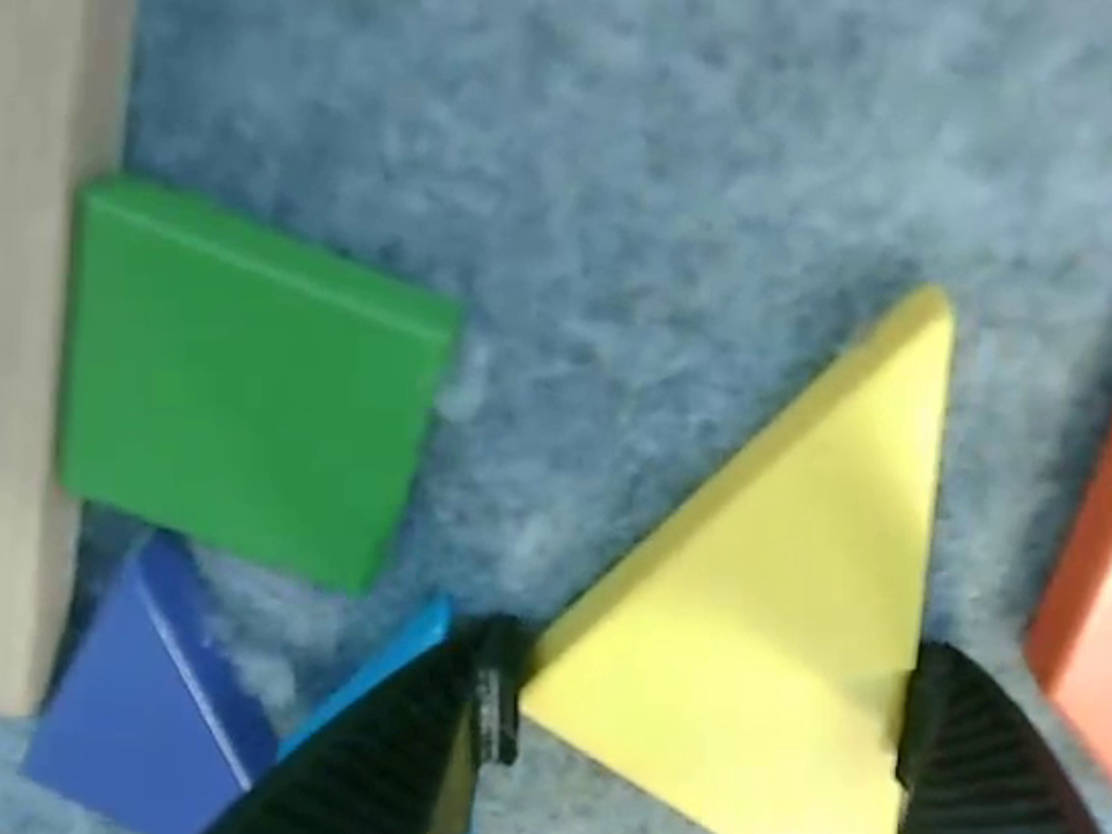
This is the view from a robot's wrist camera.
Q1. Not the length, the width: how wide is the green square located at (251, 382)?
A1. Roughly 3.6 centimeters.

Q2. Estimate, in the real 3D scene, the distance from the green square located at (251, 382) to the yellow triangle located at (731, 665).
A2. Roughly 6.2 centimeters.

